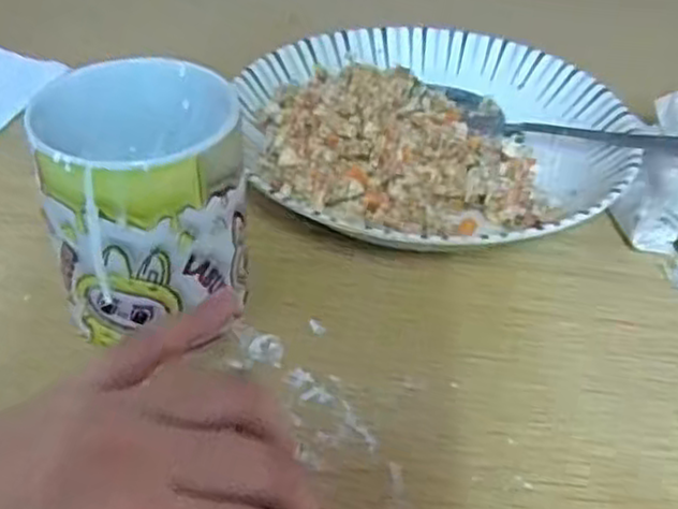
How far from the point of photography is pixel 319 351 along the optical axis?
1.087 ft

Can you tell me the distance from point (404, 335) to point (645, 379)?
9.8 centimetres

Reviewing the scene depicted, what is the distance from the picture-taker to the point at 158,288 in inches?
11.83

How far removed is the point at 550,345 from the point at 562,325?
14mm

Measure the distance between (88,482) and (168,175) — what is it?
0.395 feet

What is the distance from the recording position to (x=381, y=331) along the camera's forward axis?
34.1cm

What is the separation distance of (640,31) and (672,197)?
0.47m

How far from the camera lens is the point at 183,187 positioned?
27.9 cm

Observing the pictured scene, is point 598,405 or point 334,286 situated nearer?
point 598,405

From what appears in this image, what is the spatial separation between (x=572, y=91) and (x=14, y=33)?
0.53 metres

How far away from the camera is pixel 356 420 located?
30.4 centimetres

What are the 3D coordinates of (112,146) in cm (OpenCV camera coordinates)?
(-9.3, -4.4, 32.0)

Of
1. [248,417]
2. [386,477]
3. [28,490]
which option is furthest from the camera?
[386,477]

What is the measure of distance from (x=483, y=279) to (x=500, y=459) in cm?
9.7

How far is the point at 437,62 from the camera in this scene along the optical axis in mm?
494

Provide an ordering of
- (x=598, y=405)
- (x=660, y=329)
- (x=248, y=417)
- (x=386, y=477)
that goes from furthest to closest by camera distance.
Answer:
(x=660, y=329), (x=598, y=405), (x=386, y=477), (x=248, y=417)

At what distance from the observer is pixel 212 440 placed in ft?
0.68

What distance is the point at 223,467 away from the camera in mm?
203

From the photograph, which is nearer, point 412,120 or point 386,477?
point 386,477

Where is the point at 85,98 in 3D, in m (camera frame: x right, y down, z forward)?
(-0.100, -0.061, 0.306)

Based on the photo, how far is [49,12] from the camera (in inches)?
29.64

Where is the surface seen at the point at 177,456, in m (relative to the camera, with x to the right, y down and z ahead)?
(-0.041, 0.051, 0.197)

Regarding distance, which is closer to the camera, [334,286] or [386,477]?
[386,477]
